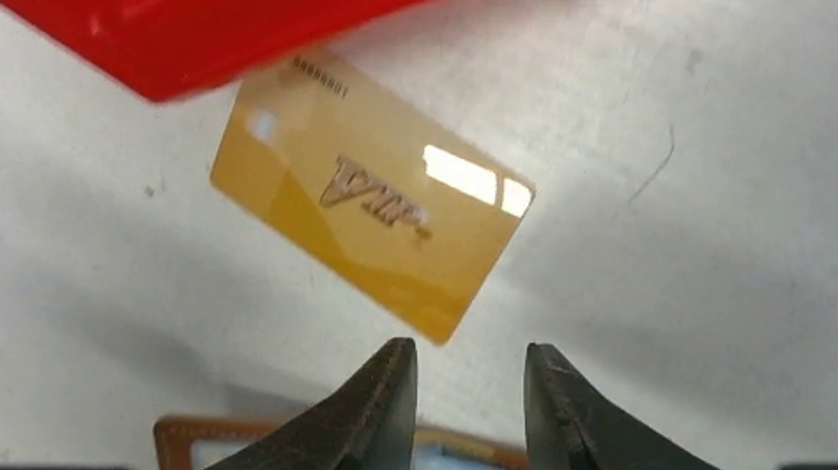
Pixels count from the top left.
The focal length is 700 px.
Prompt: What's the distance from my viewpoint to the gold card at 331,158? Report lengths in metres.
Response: It's about 0.188 m away.

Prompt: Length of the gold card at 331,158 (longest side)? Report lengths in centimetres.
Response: I'd put the gold card at 331,158 at 8.5 cm.

